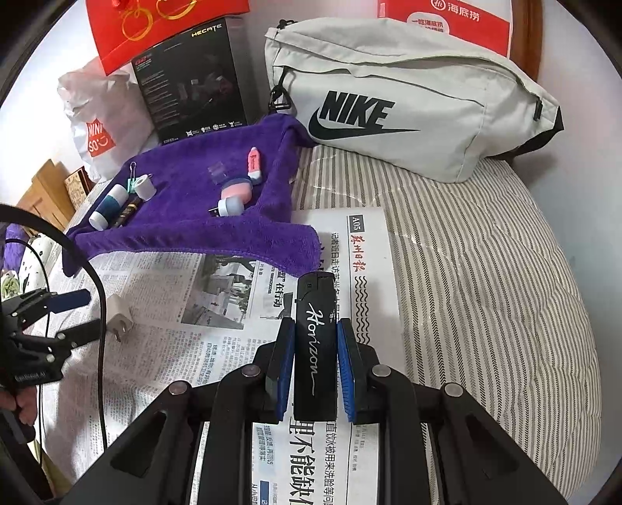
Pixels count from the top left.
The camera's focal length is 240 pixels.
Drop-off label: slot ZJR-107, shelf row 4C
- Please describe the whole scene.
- A black gripper with blue pads is closed around a slim black object with white script on it, over newspaper spread on a striped padded surface. Behind it, a purple towel holds several small bottles and other little items, next to a pale Nike bag. A black box, a white plastic bag and some red packaging sit at the back, and another gripper is partly visible on the left.
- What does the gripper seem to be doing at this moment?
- Picking up or moving a slim black case
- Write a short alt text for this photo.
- A black gripper holds a dark, narrow case above newspaper on a striped bed, with a purple towel and a Nike bag behind it.
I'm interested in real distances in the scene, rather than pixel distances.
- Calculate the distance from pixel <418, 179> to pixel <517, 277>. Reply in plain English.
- The estimated distance from pixel <517, 277> to pixel <418, 179> is 0.165 m.
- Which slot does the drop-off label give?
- The label gives slot ZJR-107.
